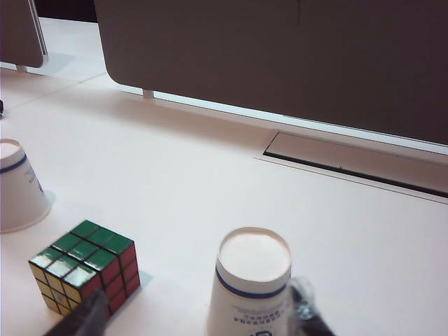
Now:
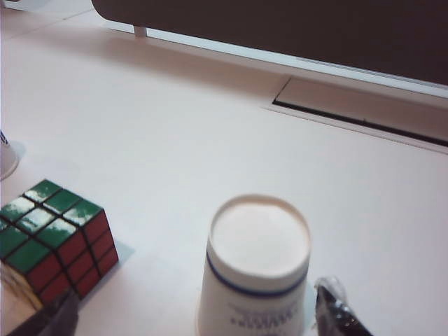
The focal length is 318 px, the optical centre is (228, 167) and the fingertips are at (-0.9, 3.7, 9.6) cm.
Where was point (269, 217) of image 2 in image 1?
[261, 243]
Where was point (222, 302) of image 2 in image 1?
[227, 305]
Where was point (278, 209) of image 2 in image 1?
[267, 237]
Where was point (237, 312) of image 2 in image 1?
[239, 311]
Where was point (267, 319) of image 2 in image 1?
[261, 316]
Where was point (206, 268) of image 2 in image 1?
[214, 282]
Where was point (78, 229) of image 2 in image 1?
[116, 256]
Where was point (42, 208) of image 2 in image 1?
[87, 241]
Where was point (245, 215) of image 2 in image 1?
[243, 242]
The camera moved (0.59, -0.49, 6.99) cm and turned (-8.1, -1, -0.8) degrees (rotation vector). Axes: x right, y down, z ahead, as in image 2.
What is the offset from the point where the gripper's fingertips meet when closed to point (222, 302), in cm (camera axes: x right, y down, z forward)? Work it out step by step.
Same point in image 1: (227, 305)
Lens distortion: small
Without the rotation = (227, 305) rotated by (8.1, 1, 0.8) degrees = (231, 254)
Parallax in y = 254 − 302 = -48 px
Pixels from centre = 254 − 167 = 87 px
Depth = (focal length × move down − pixels from centre × move ahead) / parallax = (318 × (-0.49) − 87 × 6.99) / (-48) = (-155.82 − 608.13) / (-48) = -763.95 / (-48) = 15.9 cm
Right of the camera = (x − centre x) × depth / focal length = (222 − 228) × 15.9 / 318 = -0.3 cm
Down from the camera = (y − centre y) × depth / focal length = (302 − 167) × 15.9 / 318 = 6.8 cm
Offset = (right, down, depth) − fingertips = (-0.3, 6.8, 15.9) − (-0.9, 3.7, 9.6) = (0.6, 3.1, 6.3) cm
Between the fingers? no
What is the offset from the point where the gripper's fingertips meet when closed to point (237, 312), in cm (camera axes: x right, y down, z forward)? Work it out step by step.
Same point in image 1: (239, 311)
Lens distortion: small
Without the rotation = (239, 311) rotated by (8.1, 1, 0.8) degrees = (242, 260)
Parallax in y = 260 − 312 = -52 px
Pixels from centre = 260 − 167 = 93 px
Depth = (focal length × move down − pixels from centre × move ahead) / parallax = (318 × (-0.49) − 93 × 6.99) / (-52) = (-155.82 − 650.07) / (-52) = -805.89 / (-52) = 15.5 cm
Right of the camera = (x − centre x) × depth / focal length = (237 − 228) × 15.5 / 318 = 0.4 cm
Down from the camera = (y − centre y) × depth / focal length = (312 − 167) × 15.5 / 318 = 7.1 cm
Offset = (right, down, depth) − fingertips = (0.4, 7.1, 15.5) − (-0.9, 3.7, 9.6) = (1.3, 3.4, 5.9) cm
Between the fingers? no
